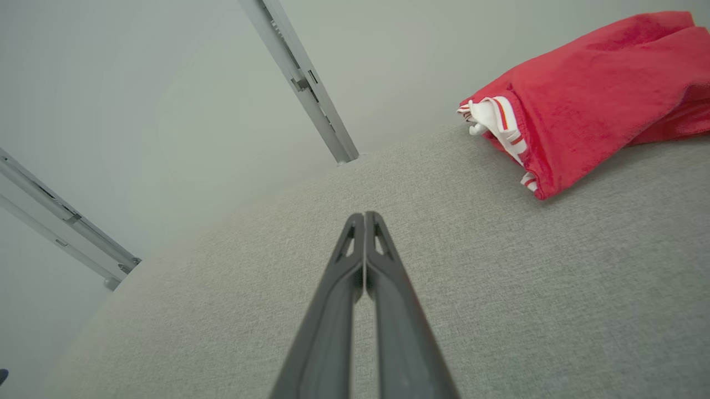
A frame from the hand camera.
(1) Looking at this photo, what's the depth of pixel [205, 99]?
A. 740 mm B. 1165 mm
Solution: A.
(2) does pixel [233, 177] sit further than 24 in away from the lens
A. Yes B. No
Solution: A.
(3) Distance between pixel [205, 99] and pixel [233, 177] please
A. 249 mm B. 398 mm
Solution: A.
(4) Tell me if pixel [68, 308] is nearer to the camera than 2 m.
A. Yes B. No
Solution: A.
